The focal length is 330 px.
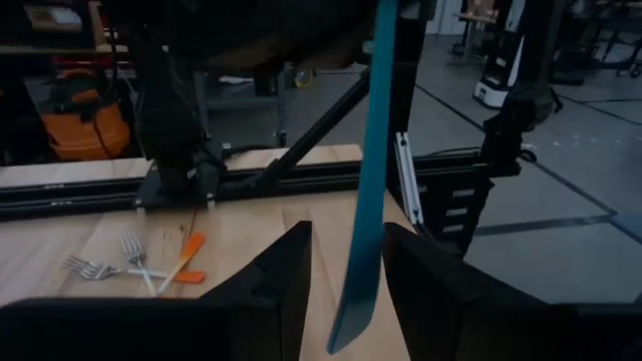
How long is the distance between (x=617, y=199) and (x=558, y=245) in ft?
2.800

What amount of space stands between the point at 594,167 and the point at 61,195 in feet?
10.613

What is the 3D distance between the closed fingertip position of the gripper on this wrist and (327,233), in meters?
0.379

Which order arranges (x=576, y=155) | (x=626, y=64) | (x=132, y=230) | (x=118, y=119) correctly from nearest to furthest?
(x=132, y=230), (x=118, y=119), (x=576, y=155), (x=626, y=64)

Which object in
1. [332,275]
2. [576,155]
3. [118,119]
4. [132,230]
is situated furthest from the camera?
[576,155]

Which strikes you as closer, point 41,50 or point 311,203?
point 311,203

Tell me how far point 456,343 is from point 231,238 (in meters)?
0.440

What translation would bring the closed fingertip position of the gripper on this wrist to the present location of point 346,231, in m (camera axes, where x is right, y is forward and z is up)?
(0.025, 0.382, -0.053)

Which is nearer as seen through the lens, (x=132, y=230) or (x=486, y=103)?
(x=132, y=230)

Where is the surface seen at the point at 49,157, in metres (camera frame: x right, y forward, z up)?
(-1.918, 2.251, 0.181)

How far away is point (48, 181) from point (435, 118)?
10.508 feet

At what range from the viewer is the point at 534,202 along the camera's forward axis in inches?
81.76

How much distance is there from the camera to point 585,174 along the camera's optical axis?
241.4 cm

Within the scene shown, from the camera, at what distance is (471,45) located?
4895 millimetres

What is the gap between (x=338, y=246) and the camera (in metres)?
0.462

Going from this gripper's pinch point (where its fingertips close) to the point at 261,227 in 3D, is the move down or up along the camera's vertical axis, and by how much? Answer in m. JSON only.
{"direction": "down", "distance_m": 0.047}

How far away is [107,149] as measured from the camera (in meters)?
2.271

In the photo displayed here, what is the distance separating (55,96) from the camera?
2.070 m

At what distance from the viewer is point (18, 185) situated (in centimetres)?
55.4

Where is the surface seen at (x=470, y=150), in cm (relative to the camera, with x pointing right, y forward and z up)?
(31.4, 68.8, 7.0)

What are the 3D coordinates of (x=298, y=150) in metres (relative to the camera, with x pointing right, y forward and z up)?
(-0.041, 0.532, 0.054)

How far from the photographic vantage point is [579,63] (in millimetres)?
4665

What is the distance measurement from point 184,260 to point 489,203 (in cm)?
203.3

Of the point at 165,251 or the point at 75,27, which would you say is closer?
the point at 165,251

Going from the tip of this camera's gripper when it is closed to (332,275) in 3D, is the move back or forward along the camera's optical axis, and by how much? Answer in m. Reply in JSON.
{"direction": "forward", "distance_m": 0.306}

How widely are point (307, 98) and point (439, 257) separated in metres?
3.568

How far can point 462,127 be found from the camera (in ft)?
10.166
